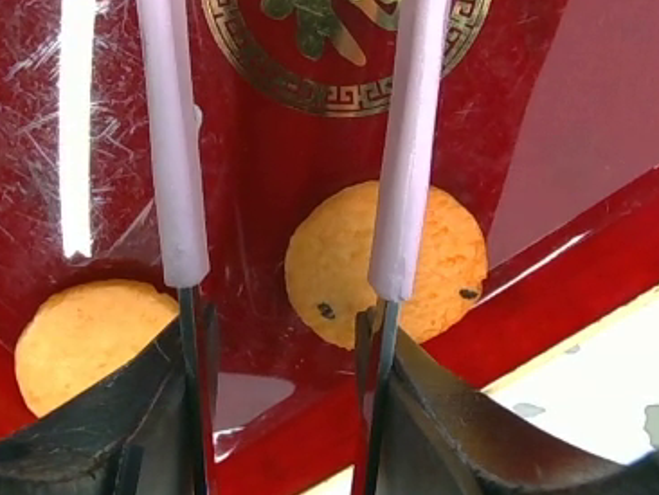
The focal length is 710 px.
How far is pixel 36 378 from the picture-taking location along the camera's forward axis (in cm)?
15.6

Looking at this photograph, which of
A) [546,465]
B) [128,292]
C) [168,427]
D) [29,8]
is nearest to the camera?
[546,465]

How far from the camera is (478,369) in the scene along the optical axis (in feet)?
0.510

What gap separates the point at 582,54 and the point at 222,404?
11.2 cm

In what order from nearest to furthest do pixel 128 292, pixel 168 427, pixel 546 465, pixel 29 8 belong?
pixel 546 465
pixel 168 427
pixel 29 8
pixel 128 292

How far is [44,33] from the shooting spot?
0.131 meters

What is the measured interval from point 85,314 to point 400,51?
3.54 inches

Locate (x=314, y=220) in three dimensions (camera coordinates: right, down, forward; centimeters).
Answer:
(-0.3, -0.6, 15.0)

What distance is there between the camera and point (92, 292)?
0.149 meters

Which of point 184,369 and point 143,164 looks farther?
point 143,164

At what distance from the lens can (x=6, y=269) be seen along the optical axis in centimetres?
15.3

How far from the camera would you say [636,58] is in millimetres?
143

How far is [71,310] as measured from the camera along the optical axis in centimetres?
15.0

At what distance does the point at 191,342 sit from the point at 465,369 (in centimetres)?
6.9

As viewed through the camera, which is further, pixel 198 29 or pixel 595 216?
pixel 595 216

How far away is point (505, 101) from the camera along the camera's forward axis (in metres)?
0.145

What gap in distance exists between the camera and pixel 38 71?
0.442 feet

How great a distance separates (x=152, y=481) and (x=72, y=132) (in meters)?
0.084

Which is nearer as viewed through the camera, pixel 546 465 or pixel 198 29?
pixel 546 465

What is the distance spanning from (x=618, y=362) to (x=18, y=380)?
14.3 cm

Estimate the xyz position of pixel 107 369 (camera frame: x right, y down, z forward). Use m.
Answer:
(-0.050, 0.027, 0.156)

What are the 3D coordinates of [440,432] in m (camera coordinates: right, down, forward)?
(0.012, 0.021, 0.081)
